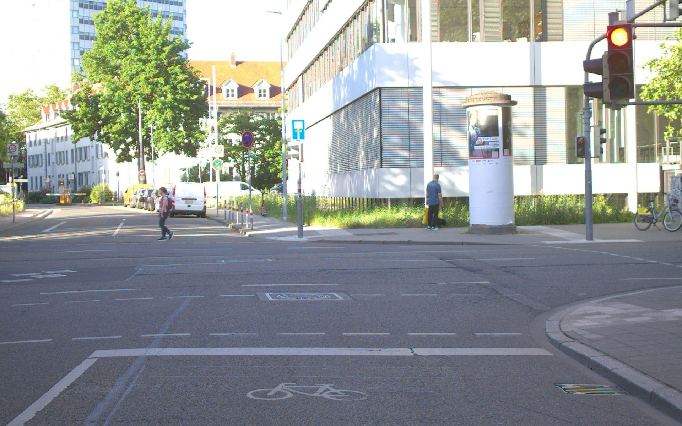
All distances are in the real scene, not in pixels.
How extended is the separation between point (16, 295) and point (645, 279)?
973cm

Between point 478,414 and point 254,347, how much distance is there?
3.65m

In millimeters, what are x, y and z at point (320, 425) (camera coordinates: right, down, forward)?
(-121, 1414, 7993)

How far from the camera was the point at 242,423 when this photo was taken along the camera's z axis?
26.5 ft

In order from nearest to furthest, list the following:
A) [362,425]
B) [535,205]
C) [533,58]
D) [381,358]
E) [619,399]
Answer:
1. [362,425]
2. [619,399]
3. [381,358]
4. [535,205]
5. [533,58]

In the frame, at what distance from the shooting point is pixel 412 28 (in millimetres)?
47973

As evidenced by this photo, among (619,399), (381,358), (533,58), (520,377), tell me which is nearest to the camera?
(619,399)

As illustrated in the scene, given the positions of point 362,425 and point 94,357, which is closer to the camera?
point 362,425

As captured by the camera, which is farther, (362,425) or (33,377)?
(33,377)

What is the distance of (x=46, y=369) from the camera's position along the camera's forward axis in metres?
10.6

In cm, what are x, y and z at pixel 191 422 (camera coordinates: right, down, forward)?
(-98, 142, 809)

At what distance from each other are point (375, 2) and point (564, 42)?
791 cm

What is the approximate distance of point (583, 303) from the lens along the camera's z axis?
16132mm

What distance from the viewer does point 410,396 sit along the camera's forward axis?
9215mm

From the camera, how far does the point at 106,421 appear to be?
26.5 feet

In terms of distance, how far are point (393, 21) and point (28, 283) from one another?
2919 cm

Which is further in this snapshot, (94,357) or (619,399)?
(94,357)

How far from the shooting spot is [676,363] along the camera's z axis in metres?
10.4

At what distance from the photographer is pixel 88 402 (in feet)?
28.8

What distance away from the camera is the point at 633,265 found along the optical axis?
2224 cm

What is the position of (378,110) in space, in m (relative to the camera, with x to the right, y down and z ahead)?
(1.65, -4.06, 50.51)

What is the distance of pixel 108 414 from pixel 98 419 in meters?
0.14

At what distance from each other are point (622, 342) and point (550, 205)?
28.8 metres
